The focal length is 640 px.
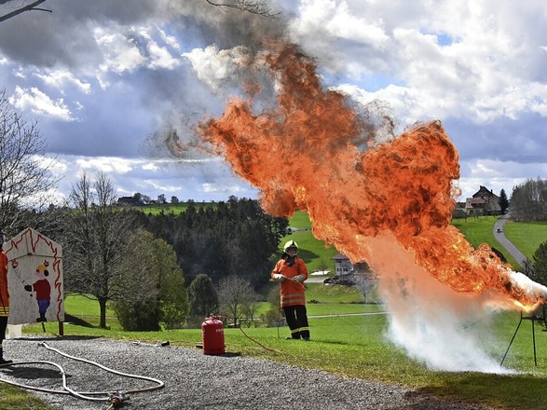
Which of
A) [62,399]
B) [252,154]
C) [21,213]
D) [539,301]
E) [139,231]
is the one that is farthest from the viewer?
[139,231]

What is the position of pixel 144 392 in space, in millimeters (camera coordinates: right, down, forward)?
(-2064, 3013, 10213)

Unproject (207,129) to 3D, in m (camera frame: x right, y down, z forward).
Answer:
(-1.56, -1.76, 14.96)

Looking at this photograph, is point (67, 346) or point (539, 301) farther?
point (67, 346)

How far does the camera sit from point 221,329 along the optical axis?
13837 mm

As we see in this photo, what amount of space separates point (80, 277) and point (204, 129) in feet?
101

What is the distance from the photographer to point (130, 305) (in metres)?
49.4

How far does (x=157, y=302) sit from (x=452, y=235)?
140ft

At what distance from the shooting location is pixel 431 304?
12506 millimetres

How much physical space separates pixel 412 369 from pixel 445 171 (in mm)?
3823

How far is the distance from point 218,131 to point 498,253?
22.1ft

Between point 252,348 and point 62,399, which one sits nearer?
point 62,399

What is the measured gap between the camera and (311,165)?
13.8m

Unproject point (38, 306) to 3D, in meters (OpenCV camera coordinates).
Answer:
(-6.78, 2.92, 18.38)

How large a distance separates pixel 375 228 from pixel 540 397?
4.71 metres

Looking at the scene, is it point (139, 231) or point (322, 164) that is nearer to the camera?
point (322, 164)

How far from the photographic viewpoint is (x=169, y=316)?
56.1 m

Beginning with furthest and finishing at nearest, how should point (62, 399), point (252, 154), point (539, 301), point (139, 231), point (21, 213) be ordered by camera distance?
point (139, 231) > point (21, 213) > point (252, 154) > point (539, 301) > point (62, 399)

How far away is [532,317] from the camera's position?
1219 centimetres

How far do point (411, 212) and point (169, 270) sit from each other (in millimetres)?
47563

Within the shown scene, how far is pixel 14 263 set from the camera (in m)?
17.9

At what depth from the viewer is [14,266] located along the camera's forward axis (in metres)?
17.9

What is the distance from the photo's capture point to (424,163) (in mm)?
12357
